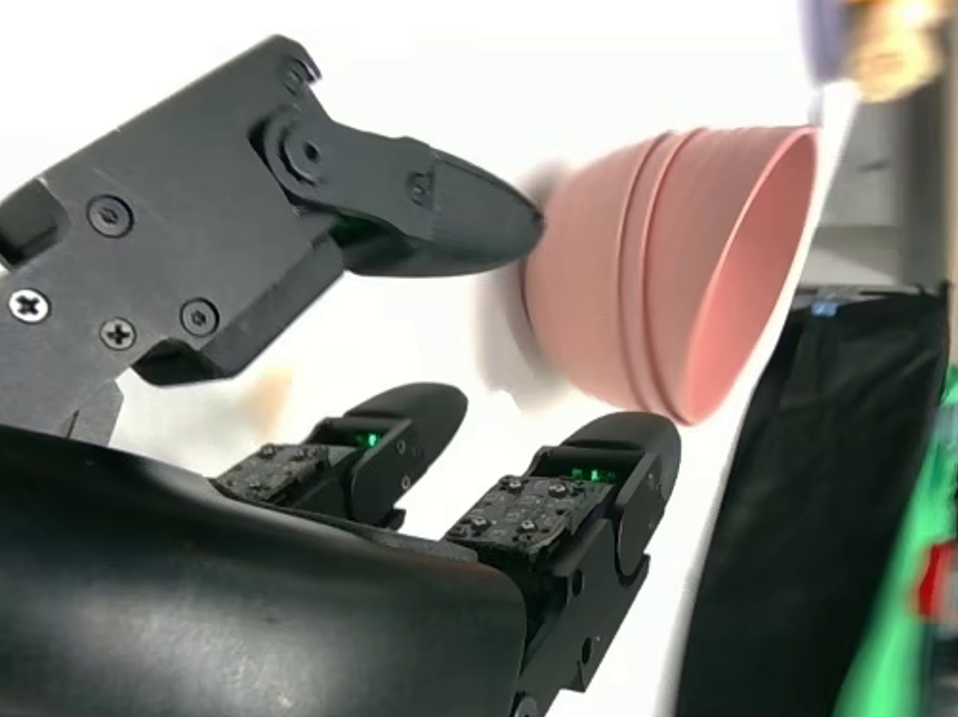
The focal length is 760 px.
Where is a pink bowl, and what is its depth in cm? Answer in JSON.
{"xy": [729, 220], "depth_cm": 25.8}
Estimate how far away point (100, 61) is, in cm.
17.0
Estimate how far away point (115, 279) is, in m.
0.075
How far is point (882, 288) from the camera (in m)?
1.097
